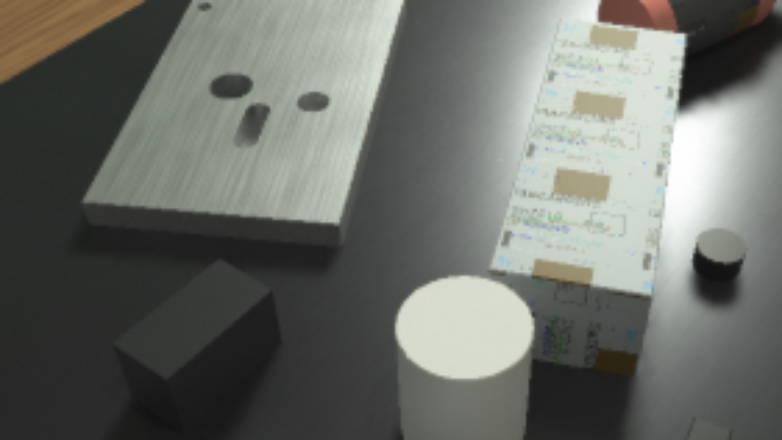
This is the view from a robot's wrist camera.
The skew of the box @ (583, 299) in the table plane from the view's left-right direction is 75 deg.
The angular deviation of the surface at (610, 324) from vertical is 0 deg.
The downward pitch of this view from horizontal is 43 deg.
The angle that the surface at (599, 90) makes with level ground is 0 deg.
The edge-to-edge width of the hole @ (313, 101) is 1.7 centimeters.
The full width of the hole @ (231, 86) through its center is 2.3 centimeters.
